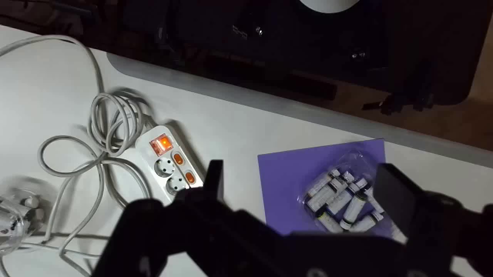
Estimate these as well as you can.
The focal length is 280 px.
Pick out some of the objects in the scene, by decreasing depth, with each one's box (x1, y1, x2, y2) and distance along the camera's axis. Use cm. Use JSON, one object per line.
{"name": "purple paper sheet", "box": [258, 139, 385, 235], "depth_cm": 58.0}
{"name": "small white bottle", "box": [317, 212, 343, 233], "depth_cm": 56.6}
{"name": "small white bottle", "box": [349, 210, 384, 232], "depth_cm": 56.2}
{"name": "small white bottle", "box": [307, 169, 340, 197], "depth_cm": 55.5}
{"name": "small white bottle", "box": [327, 178, 367, 216], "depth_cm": 55.4}
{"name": "small white bottle", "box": [340, 191, 367, 230], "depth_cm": 55.2}
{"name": "white power strip", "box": [135, 125, 203, 201], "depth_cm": 55.2}
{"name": "clear plastic container", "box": [298, 150, 393, 238], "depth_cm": 55.1}

